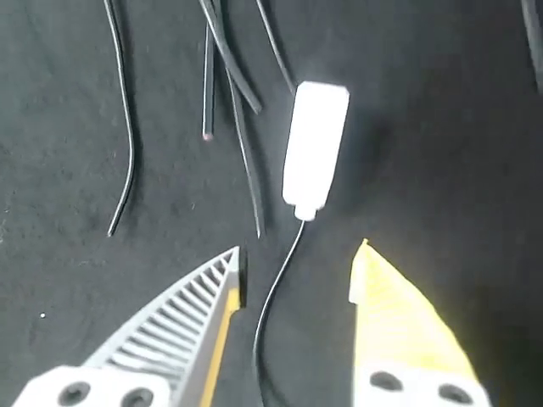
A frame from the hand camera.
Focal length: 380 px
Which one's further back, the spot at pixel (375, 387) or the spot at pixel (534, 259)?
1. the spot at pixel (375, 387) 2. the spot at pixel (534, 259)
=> 2. the spot at pixel (534, 259)
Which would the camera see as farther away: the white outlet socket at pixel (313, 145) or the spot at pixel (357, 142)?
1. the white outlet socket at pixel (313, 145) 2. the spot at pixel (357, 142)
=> 2. the spot at pixel (357, 142)
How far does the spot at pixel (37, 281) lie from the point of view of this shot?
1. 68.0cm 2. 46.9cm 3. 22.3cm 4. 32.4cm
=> 3. 22.3cm
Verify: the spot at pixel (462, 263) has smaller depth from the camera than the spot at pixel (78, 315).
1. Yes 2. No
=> 1. Yes
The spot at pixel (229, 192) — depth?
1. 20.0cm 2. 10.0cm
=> 1. 20.0cm
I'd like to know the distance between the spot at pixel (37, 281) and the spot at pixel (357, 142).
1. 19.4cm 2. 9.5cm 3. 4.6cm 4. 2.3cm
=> 1. 19.4cm
